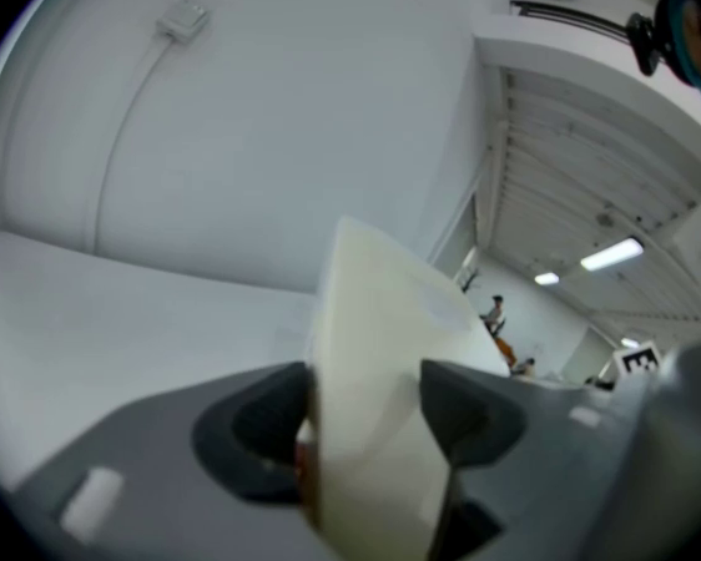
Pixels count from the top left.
(1) What distance is the point at column 369, row 102 from the camera at? I need it in centimeters. Digits only.
Solution: 45.3
(2) What distance is the point at column 492, row 230 from the camera at? I need it in centimeters. Digits only.
Solution: 332.7
(3) What distance is the point at column 497, row 283 from the camera at? I need it in centimeters. Digits only.
Solution: 429.5
